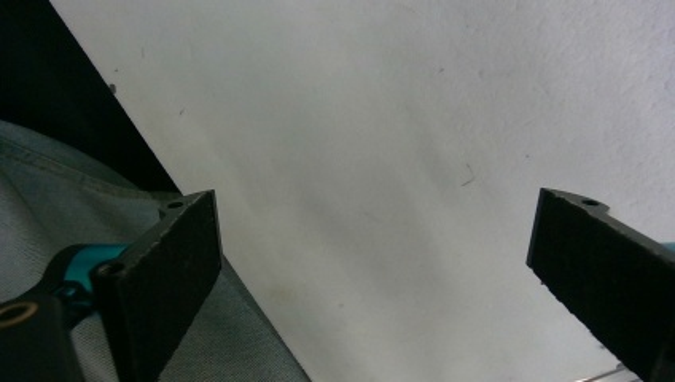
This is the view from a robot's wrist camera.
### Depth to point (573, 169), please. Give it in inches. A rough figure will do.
5 inches

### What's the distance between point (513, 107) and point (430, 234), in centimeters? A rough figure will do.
5 centimeters

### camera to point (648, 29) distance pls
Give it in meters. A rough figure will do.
0.11 meters

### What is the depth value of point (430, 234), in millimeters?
134 millimeters

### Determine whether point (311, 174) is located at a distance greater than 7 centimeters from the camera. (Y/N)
Y

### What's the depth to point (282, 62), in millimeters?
120 millimeters

